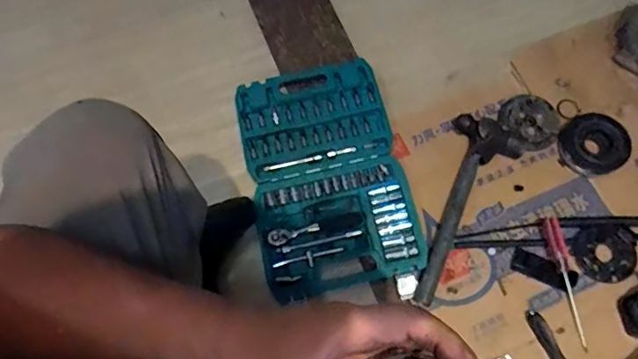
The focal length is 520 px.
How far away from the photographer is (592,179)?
890 mm

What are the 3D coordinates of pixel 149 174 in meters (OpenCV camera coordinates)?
(-0.151, -0.004, 0.459)

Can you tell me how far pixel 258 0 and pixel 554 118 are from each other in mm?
629

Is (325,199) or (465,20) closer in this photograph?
(325,199)

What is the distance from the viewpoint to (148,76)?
3.497 ft

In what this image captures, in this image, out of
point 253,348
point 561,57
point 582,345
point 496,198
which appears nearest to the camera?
point 253,348

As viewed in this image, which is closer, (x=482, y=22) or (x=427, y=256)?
(x=427, y=256)

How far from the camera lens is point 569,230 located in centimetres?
83.6

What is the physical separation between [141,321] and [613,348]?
0.724m

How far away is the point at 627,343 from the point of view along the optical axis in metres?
0.771

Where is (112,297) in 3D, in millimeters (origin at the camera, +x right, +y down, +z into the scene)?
(-140, 80, 348)

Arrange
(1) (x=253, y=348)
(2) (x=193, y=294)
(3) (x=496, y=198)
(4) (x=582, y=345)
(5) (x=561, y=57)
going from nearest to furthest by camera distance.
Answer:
(1) (x=253, y=348)
(2) (x=193, y=294)
(4) (x=582, y=345)
(3) (x=496, y=198)
(5) (x=561, y=57)

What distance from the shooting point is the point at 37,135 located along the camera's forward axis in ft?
1.488

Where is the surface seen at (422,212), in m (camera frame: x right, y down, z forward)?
(0.169, 0.054, 0.843)

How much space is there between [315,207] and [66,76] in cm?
56.5

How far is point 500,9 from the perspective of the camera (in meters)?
1.120

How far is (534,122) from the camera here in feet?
3.017

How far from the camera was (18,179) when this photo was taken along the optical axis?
17.37 inches

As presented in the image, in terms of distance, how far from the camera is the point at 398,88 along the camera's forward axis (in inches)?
38.27

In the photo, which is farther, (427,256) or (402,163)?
(402,163)

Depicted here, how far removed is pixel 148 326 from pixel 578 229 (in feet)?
2.410

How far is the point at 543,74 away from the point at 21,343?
36.88 inches

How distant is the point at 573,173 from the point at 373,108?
36.6 centimetres
